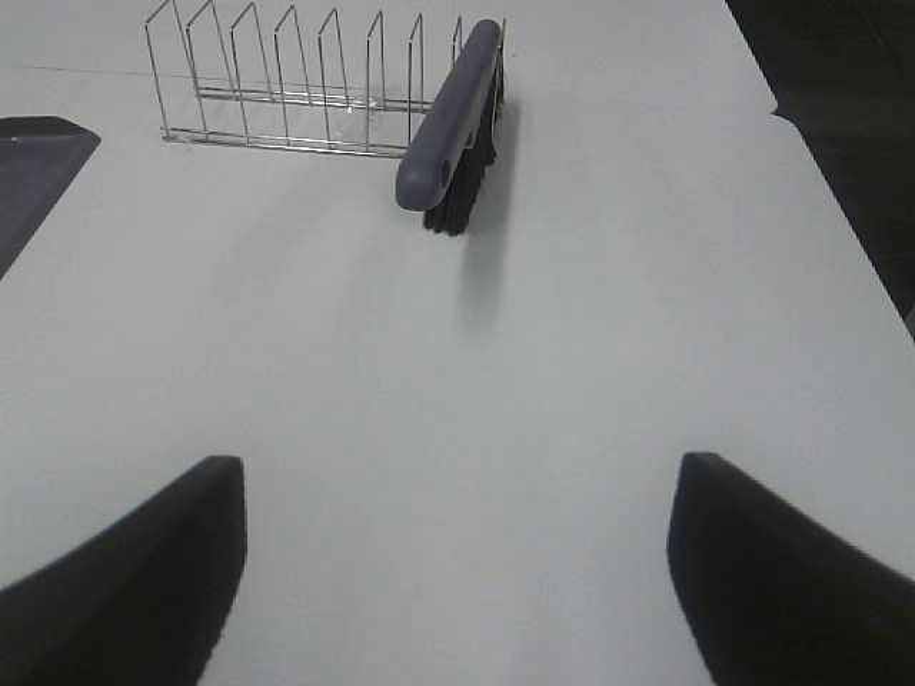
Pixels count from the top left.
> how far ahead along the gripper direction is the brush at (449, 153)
About 334 mm, forward only.
